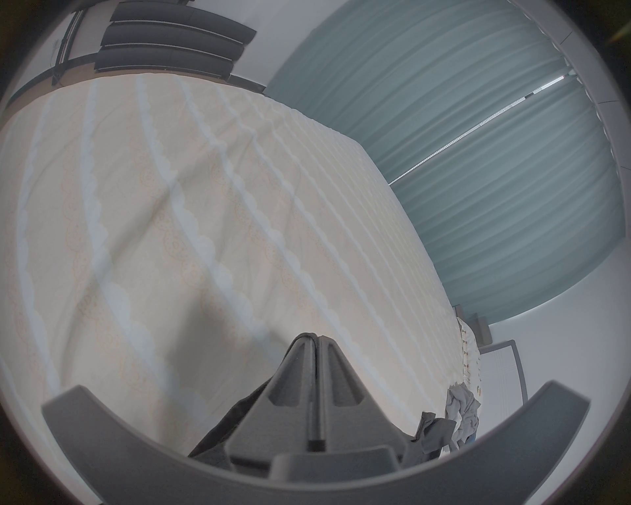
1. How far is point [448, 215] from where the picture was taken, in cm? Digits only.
111.3
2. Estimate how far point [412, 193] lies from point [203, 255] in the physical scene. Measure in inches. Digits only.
57.4
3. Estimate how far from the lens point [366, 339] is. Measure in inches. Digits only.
8.9
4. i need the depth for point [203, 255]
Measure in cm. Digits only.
12.8
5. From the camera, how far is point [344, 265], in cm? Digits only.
26.3
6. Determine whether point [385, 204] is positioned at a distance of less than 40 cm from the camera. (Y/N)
N
